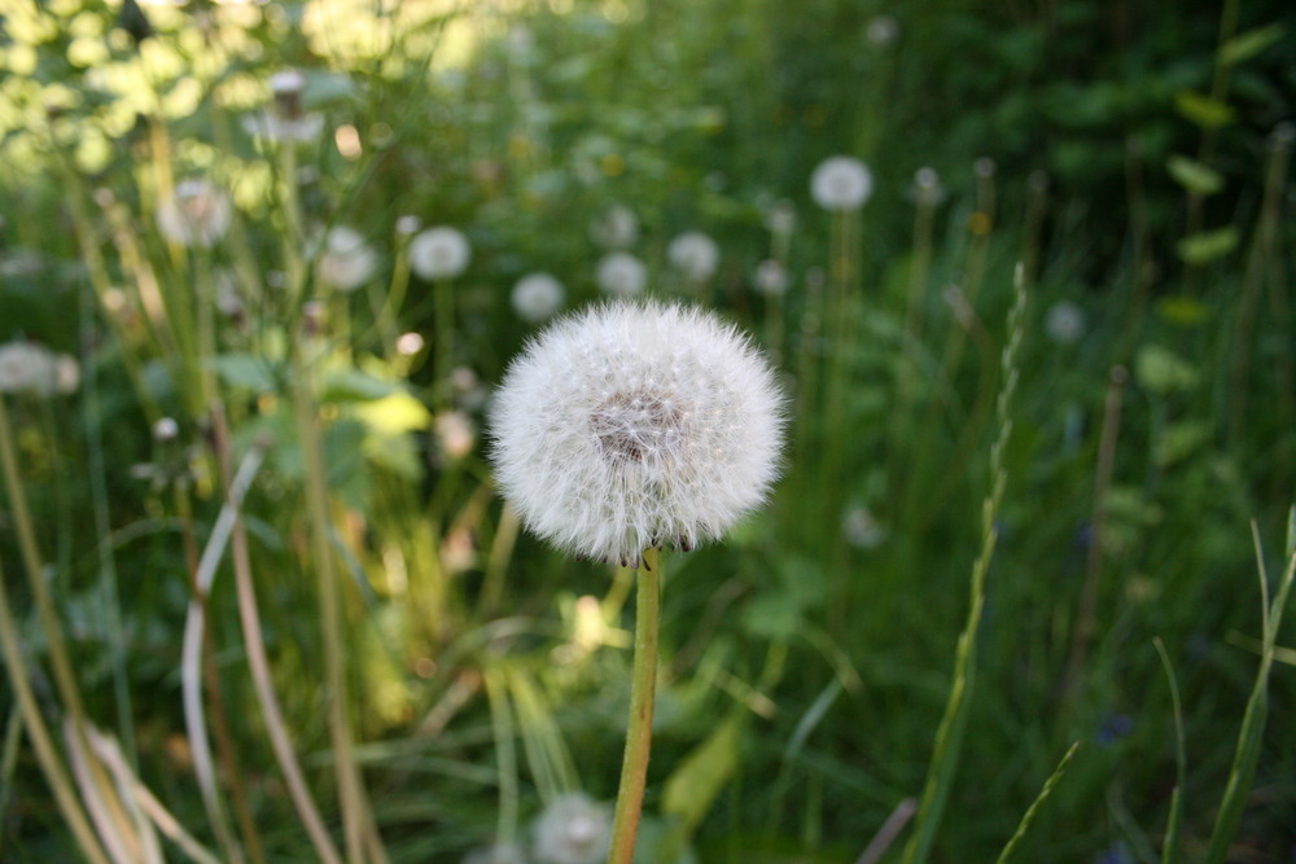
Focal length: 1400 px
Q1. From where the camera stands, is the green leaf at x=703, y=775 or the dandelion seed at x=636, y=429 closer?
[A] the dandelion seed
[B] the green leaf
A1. A

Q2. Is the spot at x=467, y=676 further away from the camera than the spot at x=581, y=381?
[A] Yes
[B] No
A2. A

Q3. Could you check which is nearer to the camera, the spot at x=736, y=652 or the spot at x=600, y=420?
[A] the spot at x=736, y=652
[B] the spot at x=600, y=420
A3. B

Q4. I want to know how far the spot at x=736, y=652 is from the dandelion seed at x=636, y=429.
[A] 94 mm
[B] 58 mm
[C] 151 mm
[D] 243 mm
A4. D

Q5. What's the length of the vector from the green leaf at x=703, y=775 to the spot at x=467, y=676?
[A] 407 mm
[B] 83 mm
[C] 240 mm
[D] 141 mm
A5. D

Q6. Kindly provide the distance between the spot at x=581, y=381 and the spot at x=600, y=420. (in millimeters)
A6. 8 mm

